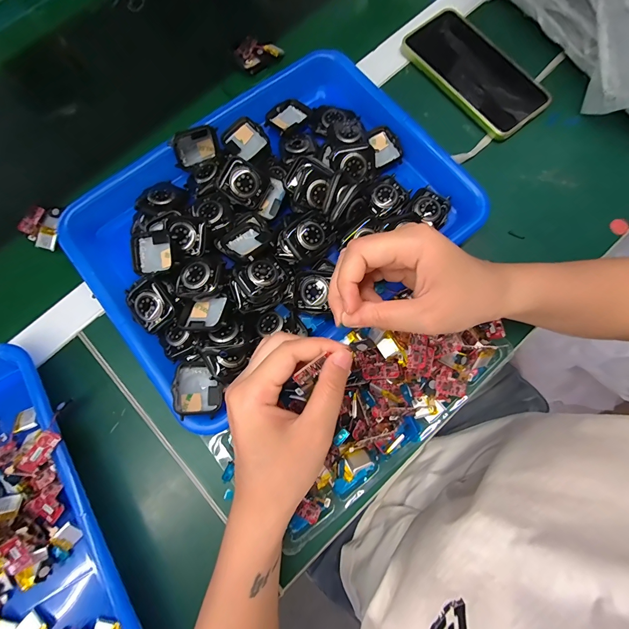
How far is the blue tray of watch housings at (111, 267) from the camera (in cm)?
30.5
